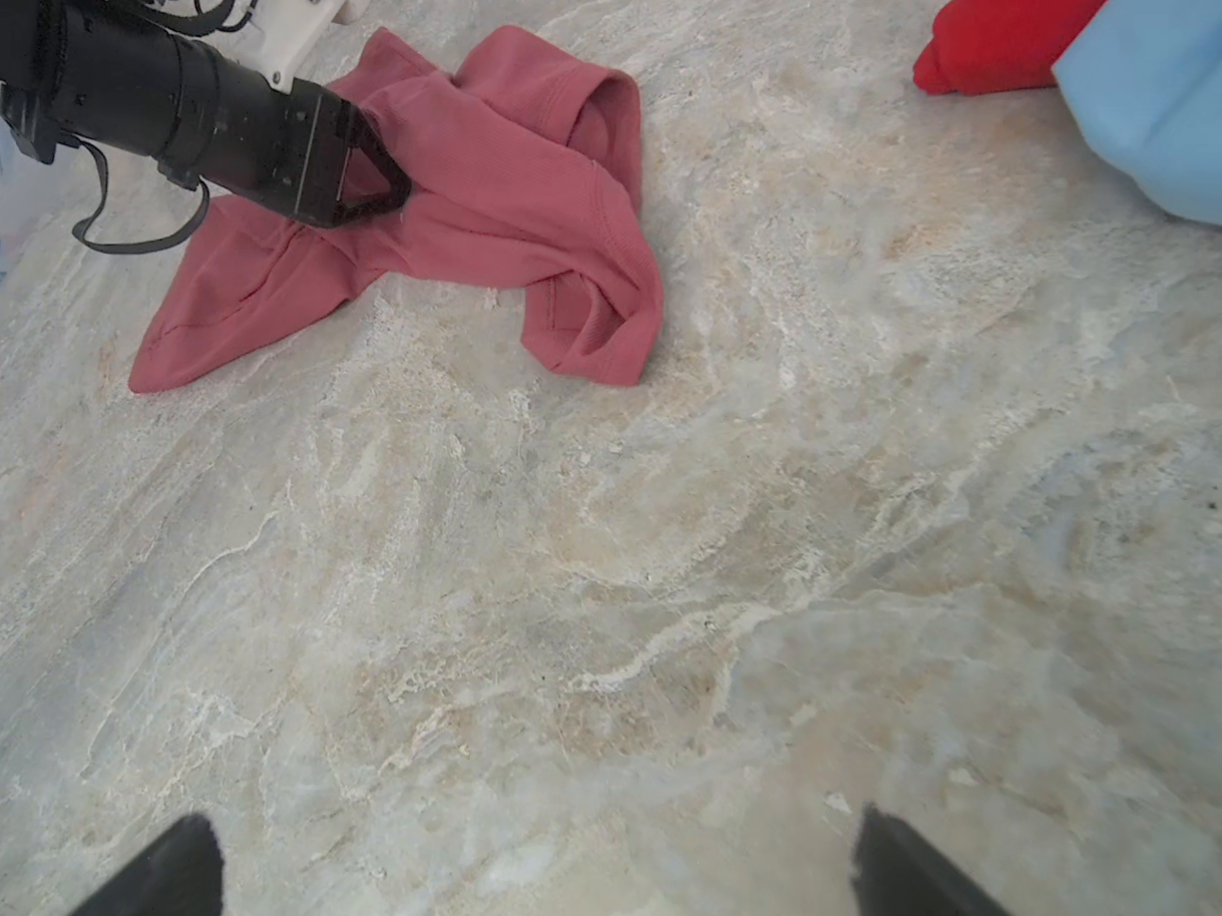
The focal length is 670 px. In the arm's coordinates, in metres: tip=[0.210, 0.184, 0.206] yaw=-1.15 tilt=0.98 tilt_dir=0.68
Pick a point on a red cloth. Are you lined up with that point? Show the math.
Red cloth: at (512, 140)
Where the gripper would land if lowered vertically: (719, 834)
Offset right in the picture ≈ -0.069 m
Offset up in the picture ≈ 0.320 m
Picture right, in the arm's axes = (cos(yaw), sin(yaw)) = (cos(-1.15), sin(-1.15)) = (0.408, -0.913)
Picture up, in the arm's axes = (-sin(yaw), cos(yaw)) = (0.913, 0.408)
Move = offset right * picture right + offset up * picture up = -0.069 * (0.408, -0.913) + 0.320 * (0.913, 0.408) = (0.264, 0.194) m
New position = tip + move = (0.210, 0.184) + (0.264, 0.194) = (0.474, 0.378) m
Distance to move = sqrt(0.264^2 + 0.194^2) = 0.328 m
Lined up (within 0.02 m)? 0.328 >= 0.02, so no
